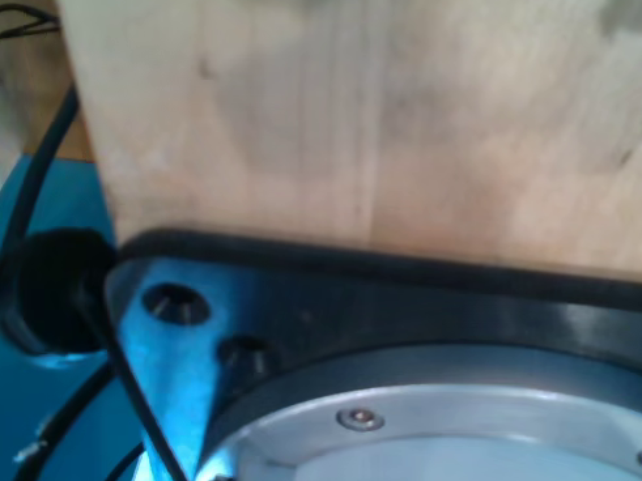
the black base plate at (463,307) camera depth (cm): 13.0
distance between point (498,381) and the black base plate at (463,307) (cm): 1.3
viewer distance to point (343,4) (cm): 10.0
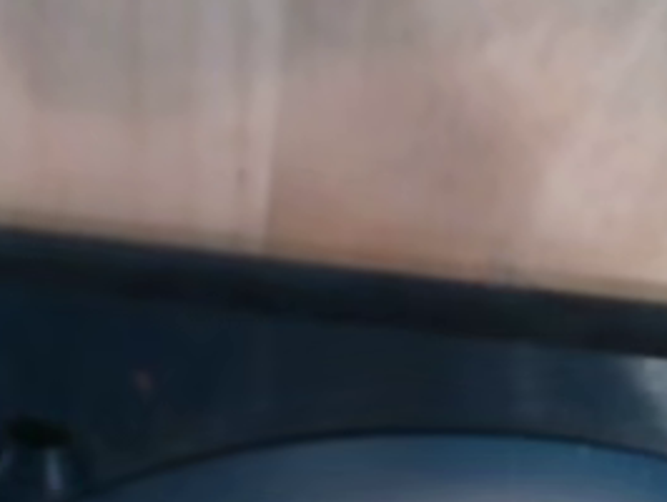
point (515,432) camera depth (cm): 13.3
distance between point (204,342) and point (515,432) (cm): 2.8
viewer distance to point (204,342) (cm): 13.1
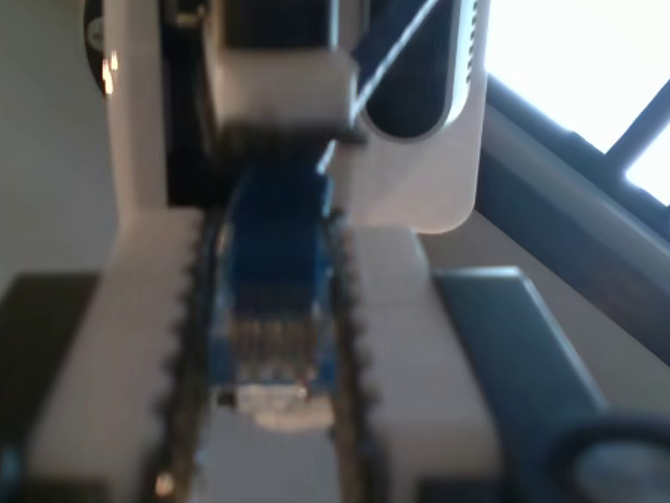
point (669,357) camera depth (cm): 227.8
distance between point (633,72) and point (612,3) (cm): 18.1
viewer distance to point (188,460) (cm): 7.7
